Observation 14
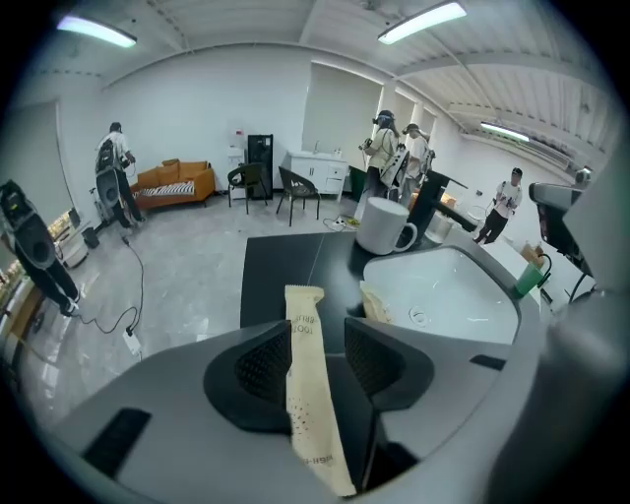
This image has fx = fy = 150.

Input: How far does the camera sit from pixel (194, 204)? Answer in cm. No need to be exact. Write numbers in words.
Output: two hundred one centimetres
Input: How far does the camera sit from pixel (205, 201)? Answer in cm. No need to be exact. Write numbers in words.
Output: two hundred six centimetres
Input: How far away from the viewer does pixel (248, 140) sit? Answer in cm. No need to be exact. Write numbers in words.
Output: one hundred seventy-six centimetres
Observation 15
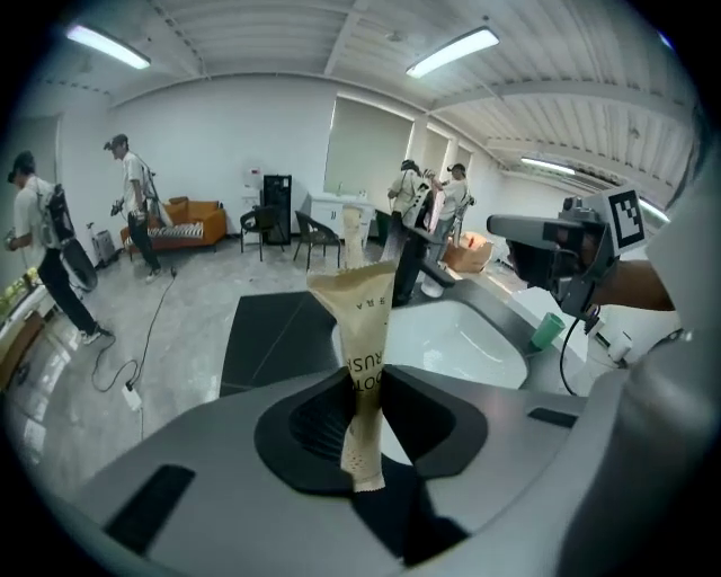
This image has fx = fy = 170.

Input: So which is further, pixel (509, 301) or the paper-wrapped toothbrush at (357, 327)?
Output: pixel (509, 301)
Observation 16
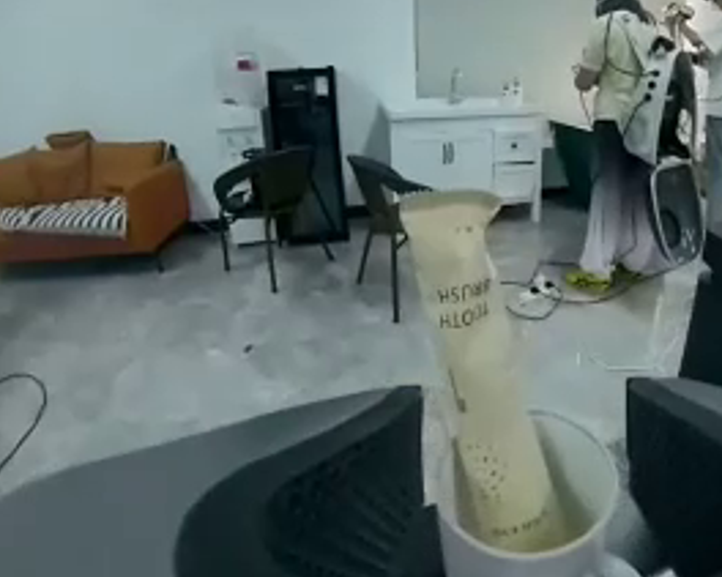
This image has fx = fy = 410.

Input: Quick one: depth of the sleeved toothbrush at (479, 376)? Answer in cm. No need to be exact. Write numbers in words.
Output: eighteen centimetres
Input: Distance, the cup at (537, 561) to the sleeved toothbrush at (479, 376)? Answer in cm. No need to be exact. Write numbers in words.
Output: eight centimetres
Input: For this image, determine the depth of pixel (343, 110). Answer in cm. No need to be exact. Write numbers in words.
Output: two hundred sixty-four centimetres
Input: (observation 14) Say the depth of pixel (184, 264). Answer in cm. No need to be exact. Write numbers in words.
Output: one hundred nine centimetres
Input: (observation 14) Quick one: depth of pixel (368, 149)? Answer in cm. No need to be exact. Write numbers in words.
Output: one hundred forty-seven centimetres
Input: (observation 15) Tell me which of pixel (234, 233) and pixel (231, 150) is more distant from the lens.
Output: pixel (234, 233)
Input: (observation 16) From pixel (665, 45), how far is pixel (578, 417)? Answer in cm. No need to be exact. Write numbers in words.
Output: one hundred thirty-eight centimetres
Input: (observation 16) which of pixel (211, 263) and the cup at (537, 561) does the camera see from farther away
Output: pixel (211, 263)
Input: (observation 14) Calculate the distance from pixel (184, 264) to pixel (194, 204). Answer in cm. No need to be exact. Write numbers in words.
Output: one hundred fifty-three centimetres
